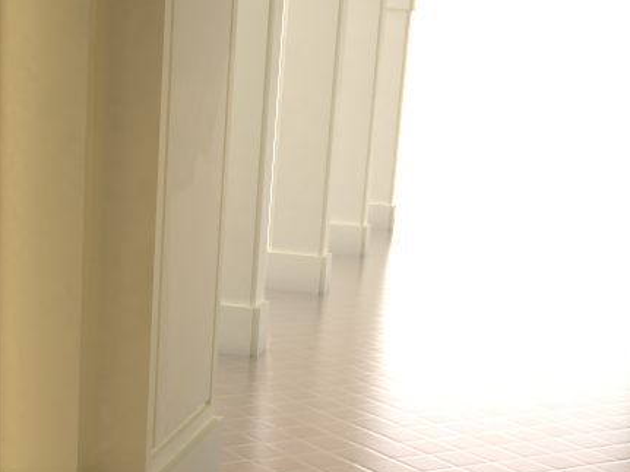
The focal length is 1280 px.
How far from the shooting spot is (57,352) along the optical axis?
578 cm

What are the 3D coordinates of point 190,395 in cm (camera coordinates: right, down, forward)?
(-65, 82, 666)

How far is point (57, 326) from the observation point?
577 cm

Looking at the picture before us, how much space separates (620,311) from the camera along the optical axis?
50.0 ft

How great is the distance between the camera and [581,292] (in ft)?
54.4

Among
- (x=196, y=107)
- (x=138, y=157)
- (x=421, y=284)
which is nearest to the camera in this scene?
(x=138, y=157)

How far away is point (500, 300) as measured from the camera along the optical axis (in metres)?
15.4

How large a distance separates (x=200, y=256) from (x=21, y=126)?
1.30 m

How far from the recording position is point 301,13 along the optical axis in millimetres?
14631

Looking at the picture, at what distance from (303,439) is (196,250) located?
95.2 inches

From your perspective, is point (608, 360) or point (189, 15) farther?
point (608, 360)

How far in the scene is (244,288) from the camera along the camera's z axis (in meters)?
11.1

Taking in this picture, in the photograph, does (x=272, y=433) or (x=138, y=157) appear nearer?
(x=138, y=157)

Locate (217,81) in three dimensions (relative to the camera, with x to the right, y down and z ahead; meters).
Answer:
(-0.50, -0.76, 6.69)

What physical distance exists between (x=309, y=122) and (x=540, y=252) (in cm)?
734

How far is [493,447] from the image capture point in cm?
869

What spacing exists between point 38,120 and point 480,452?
13.6 ft

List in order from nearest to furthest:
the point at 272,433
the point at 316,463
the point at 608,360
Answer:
1. the point at 316,463
2. the point at 272,433
3. the point at 608,360

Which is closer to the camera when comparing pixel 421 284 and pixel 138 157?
pixel 138 157

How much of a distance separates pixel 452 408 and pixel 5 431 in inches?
183

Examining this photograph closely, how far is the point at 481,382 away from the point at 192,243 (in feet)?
16.1

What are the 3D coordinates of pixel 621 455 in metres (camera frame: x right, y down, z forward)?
(2.12, 1.50, 8.76)

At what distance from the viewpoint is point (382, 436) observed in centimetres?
876
